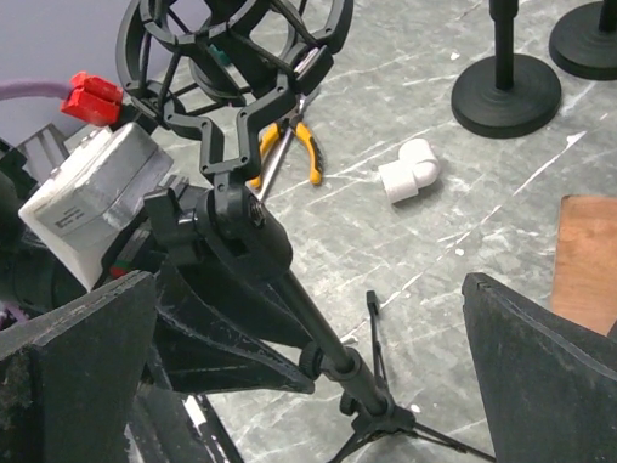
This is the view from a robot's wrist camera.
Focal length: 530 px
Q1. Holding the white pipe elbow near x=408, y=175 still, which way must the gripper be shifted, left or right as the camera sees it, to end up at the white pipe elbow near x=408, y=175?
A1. Right

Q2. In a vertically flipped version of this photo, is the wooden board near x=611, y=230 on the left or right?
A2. Right

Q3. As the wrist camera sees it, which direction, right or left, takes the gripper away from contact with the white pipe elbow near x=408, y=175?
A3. Left

